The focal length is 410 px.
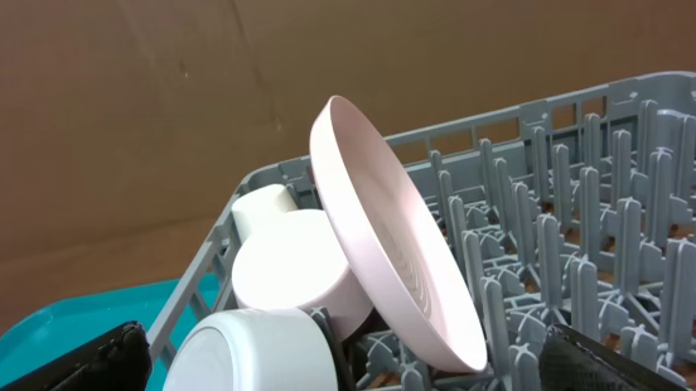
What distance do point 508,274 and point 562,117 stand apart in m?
0.224

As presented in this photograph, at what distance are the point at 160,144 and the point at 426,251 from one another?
480 mm

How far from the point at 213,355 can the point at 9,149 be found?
670 millimetres

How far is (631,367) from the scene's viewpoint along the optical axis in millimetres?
70

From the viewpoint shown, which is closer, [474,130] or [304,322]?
[304,322]

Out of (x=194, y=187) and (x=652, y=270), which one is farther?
(x=194, y=187)

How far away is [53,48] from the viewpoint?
0.570 meters

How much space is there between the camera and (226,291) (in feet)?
1.171

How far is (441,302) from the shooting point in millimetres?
297

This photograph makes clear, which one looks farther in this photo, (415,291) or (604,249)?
(604,249)

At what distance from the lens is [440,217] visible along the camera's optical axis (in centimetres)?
45.5

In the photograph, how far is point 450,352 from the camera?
0.190 m

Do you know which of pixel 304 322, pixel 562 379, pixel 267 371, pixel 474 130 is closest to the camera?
pixel 562 379

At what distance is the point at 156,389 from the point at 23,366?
0.207 m

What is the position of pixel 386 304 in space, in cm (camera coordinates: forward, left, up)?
(18.3, -1.7, -4.9)

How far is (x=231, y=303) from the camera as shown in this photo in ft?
1.154

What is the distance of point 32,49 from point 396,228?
1.959 feet

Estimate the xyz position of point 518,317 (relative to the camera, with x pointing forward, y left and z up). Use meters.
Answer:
(0.301, -0.126, -0.090)

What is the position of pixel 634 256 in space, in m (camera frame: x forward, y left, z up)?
(0.293, -0.205, -0.044)

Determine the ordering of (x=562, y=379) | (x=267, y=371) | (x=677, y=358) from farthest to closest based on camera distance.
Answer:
(x=677, y=358), (x=267, y=371), (x=562, y=379)

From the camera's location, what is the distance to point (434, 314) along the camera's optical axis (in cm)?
27.7

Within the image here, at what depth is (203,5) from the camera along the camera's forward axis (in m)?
0.531

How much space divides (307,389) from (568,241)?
0.293m
